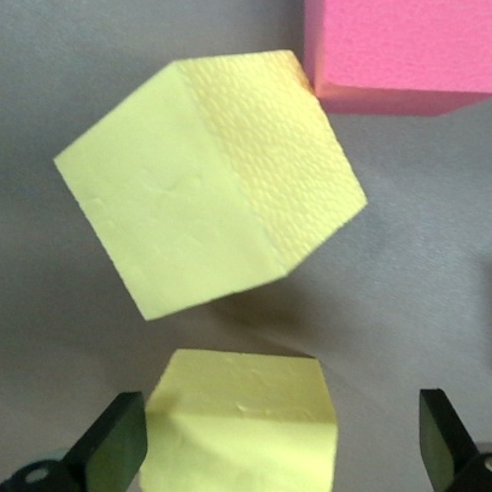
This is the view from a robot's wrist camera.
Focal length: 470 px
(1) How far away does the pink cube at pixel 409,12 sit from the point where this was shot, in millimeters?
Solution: The pink cube at pixel 409,12 sits about 143mm away.
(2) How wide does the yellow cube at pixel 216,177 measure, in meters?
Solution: Around 0.059m, I'd say.
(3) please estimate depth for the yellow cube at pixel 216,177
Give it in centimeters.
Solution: 11.9cm, roughly.
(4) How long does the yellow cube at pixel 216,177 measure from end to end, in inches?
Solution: That's around 3.3in.
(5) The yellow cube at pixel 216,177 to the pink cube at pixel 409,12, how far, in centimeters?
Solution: approx 8.0cm
